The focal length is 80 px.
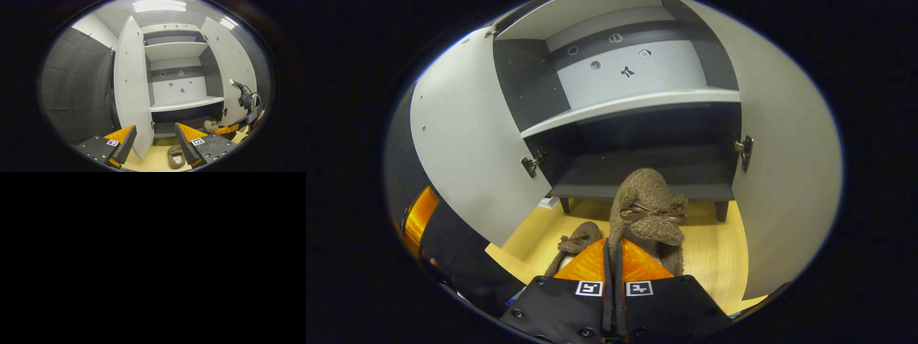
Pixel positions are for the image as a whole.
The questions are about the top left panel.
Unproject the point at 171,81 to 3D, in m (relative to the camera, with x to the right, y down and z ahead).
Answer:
(0.173, -0.060, 0.675)

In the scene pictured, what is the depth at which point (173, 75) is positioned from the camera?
67.5 cm

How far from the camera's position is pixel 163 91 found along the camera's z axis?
0.684 m

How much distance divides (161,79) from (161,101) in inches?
8.88

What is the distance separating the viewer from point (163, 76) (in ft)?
2.265

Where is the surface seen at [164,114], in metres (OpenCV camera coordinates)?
(0.113, 0.282, 0.646)

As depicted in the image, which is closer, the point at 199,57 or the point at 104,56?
the point at 199,57

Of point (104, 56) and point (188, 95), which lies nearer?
point (188, 95)

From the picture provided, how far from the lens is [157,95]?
69.0 cm

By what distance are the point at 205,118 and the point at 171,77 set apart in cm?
54.7

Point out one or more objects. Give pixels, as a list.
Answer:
- shoe cabinet (177, 105)

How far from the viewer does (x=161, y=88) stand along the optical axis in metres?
0.689

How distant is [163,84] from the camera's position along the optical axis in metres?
0.686

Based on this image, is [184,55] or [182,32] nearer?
[182,32]

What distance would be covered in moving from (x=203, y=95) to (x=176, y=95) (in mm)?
272

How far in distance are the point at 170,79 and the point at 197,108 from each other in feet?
1.372

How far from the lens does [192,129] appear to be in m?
0.091

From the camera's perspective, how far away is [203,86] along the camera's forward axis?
24.23 inches
